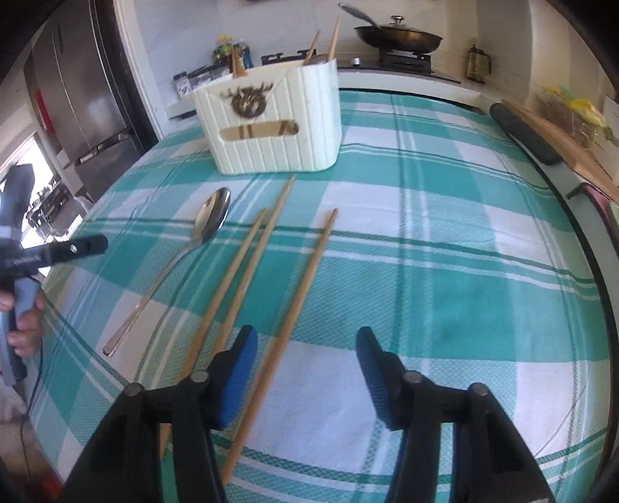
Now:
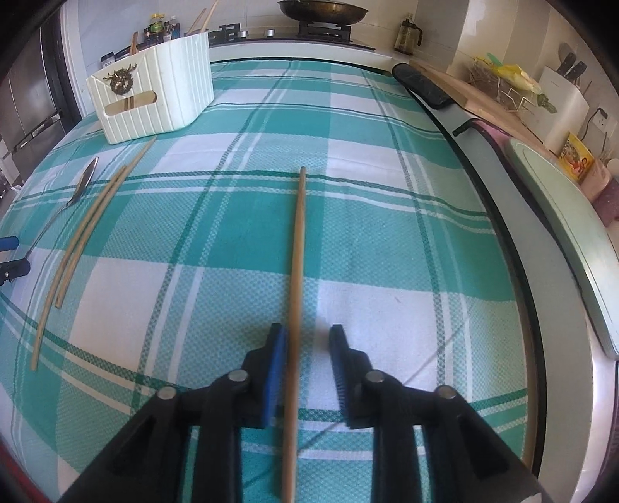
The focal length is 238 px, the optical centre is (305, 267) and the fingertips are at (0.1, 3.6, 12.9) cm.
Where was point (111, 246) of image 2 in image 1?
[299, 325]
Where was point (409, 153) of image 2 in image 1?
[541, 220]
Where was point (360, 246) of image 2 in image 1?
[535, 327]
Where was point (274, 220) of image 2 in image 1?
[479, 304]
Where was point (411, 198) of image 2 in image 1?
[554, 274]
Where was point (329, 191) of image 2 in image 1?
[508, 272]
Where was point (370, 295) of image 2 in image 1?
[544, 370]
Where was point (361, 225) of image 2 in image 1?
[533, 307]
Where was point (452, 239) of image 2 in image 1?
[580, 311]
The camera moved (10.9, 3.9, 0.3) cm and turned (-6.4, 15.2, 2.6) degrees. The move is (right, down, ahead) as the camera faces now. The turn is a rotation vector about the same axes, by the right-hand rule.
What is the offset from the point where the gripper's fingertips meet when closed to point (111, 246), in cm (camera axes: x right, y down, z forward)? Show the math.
In image 1: (299, 325)
Lens distortion: too large to triangulate
Depth: about 14.6 cm
Right of the camera: about -15.9 cm
Down from the camera: about -1.7 cm
Offset = (right, down, depth) - fingertips = (-15.9, -1.7, 14.6) - (0.1, 3.6, 12.9) = (-16.0, -5.3, 1.7) cm
Between the fingers? no
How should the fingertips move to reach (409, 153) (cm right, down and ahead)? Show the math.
In image 1: (541, 220)
Lens distortion: large, but it has little effect on this depth
Without the rotation = (541, 220) rotated by (6.4, -15.2, -2.6) degrees = (442, 195)
Shift in y = 195 - 153 = 42 px
Pixels from centre = 195 - 267 = -72 px
Depth = (focal length * move down - pixels from centre * move ahead) / shift = (238 * 3.9 - (-72) * 0.3) / 42 = (928.2 - (-21.6)) / 42 = 949.8 / 42 = 22.6 cm
Right of the camera: about 11.6 cm
Down from the camera: about -12.8 cm
Offset = (right, down, depth) - fingertips = (11.6, -12.8, 22.6) - (0.1, 3.6, 12.9) = (11.5, -16.4, 9.7) cm
Between the fingers? no
